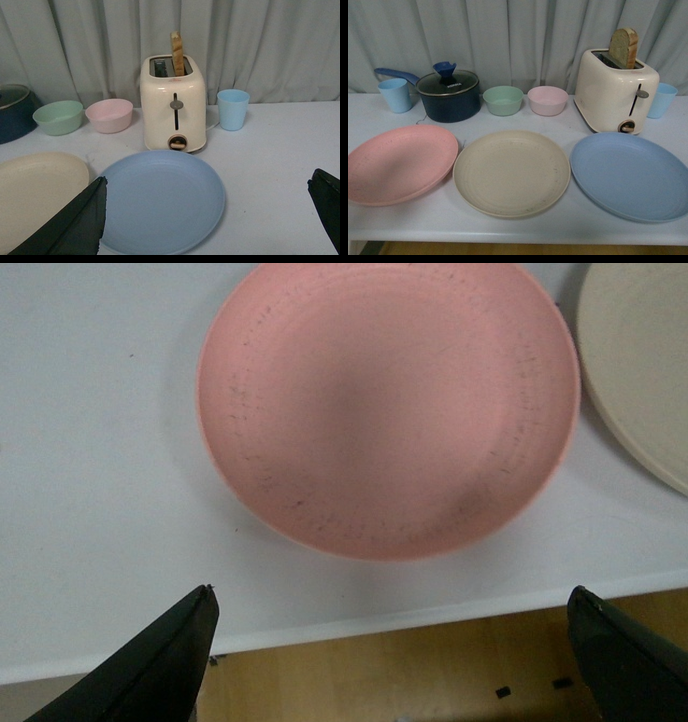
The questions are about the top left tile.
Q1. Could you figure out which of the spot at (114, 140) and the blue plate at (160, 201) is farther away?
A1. The spot at (114, 140).

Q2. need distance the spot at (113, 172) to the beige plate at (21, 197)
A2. 16.4 centimetres.

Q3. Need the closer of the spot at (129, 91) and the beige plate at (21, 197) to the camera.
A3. The beige plate at (21, 197).

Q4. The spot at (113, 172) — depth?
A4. 47.2 centimetres.

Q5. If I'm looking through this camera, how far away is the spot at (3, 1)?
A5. 55.1 centimetres.

